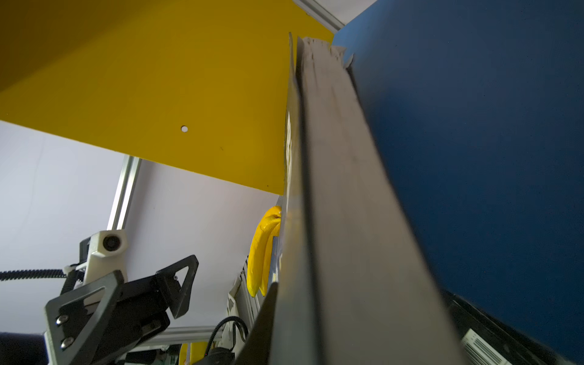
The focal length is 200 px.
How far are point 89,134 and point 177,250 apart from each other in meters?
0.546

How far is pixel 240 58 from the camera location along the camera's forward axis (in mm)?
212

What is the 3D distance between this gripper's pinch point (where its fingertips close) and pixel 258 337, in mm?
33

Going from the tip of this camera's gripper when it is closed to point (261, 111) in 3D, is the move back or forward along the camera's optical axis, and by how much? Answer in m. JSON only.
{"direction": "forward", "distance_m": 0.134}

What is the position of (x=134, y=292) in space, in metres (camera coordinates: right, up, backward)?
(-0.206, -0.141, -0.262)

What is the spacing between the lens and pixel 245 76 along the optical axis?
0.709 ft

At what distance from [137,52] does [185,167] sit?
0.099m

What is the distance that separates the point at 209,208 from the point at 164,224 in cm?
12.5

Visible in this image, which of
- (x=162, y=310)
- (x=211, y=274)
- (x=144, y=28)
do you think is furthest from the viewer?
(x=211, y=274)

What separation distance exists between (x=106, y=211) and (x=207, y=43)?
1.824 ft

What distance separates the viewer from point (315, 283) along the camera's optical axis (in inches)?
2.64

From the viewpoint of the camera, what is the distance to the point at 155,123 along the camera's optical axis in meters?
0.187

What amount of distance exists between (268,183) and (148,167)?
448mm

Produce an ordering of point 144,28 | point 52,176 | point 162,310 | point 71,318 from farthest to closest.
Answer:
point 52,176 → point 162,310 → point 71,318 → point 144,28

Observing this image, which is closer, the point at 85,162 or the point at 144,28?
the point at 144,28

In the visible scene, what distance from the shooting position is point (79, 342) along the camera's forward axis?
7.15 inches

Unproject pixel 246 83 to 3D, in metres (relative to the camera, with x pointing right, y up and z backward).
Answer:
(-0.051, 0.092, -0.218)

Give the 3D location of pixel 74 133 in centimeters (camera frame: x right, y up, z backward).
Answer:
(-17.8, 3.2, -16.4)

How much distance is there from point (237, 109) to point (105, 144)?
117 mm

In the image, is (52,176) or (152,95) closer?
(152,95)

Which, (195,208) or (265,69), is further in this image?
(195,208)

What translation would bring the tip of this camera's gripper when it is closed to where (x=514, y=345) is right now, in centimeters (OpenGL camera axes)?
(17.2, -7.4, -6.5)

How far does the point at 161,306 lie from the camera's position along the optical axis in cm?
28.1

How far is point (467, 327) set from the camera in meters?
0.183

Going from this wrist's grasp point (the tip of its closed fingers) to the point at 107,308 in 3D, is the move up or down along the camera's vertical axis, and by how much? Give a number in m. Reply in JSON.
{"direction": "down", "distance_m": 0.064}

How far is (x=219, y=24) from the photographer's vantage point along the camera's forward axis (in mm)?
200

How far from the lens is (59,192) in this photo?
18.99 inches
